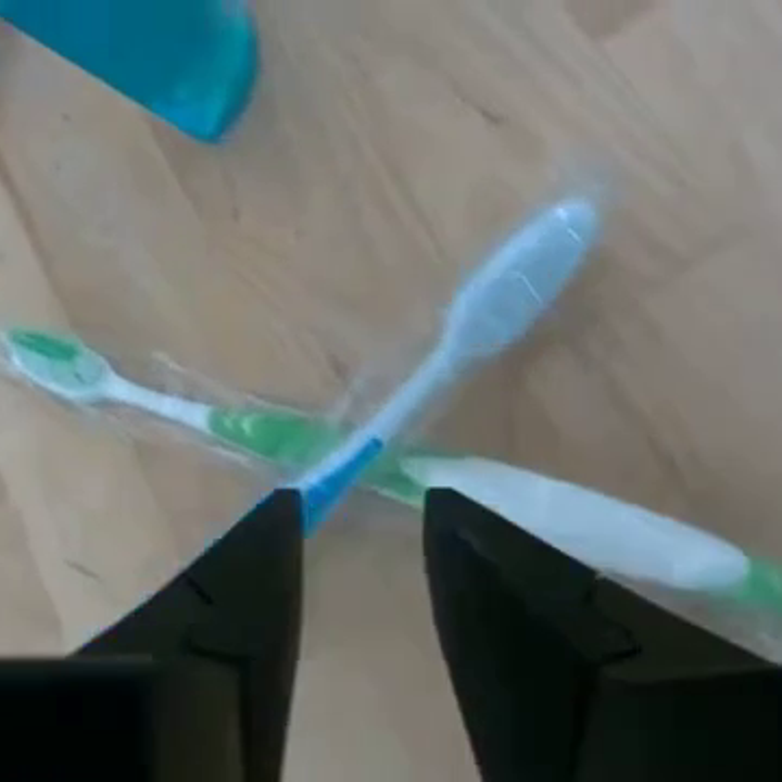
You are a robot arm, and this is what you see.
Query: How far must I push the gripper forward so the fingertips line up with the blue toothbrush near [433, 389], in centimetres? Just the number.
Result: 4.2
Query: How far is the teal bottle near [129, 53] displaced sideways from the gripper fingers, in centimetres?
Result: left by 4.4
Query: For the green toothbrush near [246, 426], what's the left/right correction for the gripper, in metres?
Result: left by 0.022
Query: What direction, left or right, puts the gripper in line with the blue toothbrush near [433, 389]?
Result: right
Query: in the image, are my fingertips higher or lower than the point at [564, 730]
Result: higher
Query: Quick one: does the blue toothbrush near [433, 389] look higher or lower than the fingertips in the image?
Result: higher
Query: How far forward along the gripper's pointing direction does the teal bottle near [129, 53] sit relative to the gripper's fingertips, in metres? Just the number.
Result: 0.060
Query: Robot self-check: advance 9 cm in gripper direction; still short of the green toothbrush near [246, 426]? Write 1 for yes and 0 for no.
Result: 0
